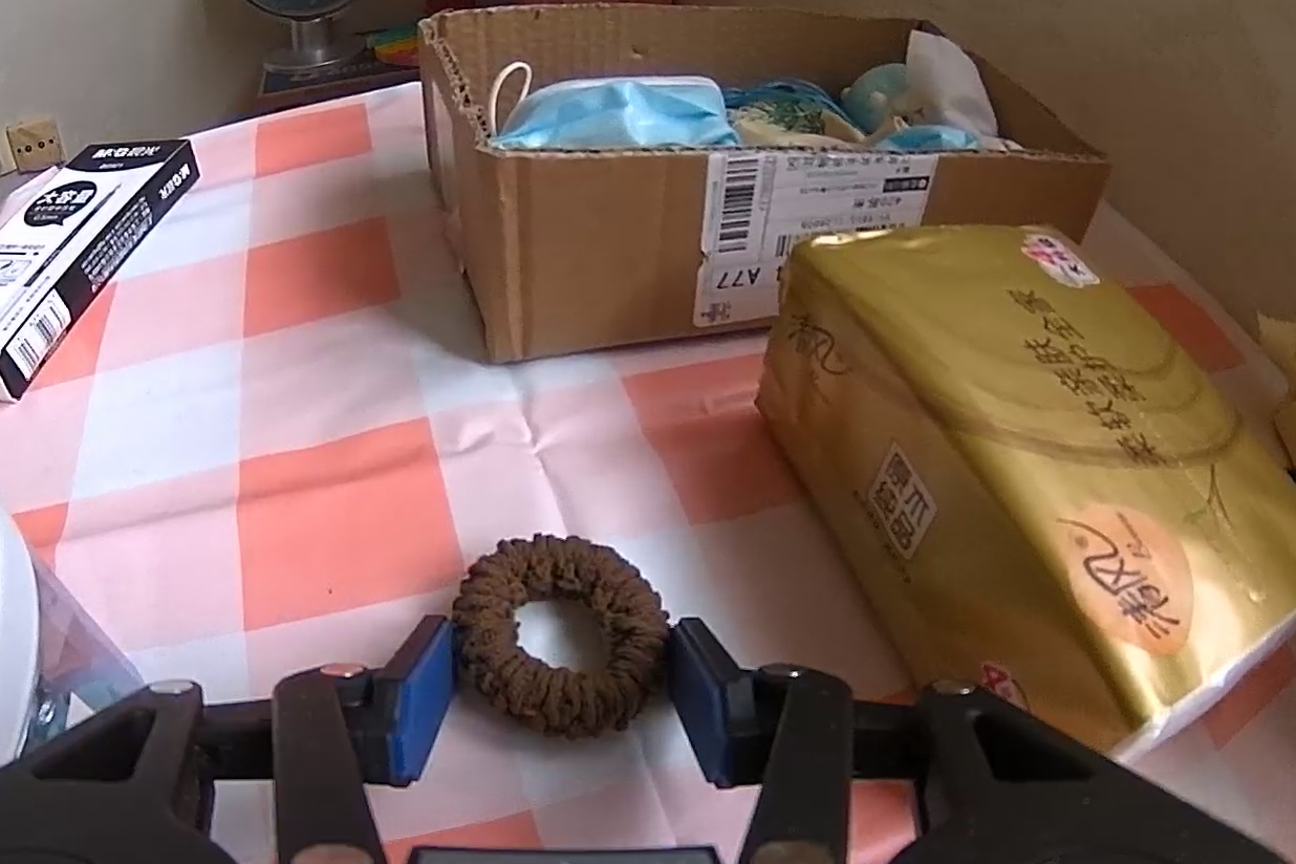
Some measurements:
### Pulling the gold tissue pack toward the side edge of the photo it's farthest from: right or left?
Left

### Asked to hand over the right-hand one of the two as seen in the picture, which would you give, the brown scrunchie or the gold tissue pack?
The gold tissue pack

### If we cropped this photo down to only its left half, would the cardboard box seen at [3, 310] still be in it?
Yes

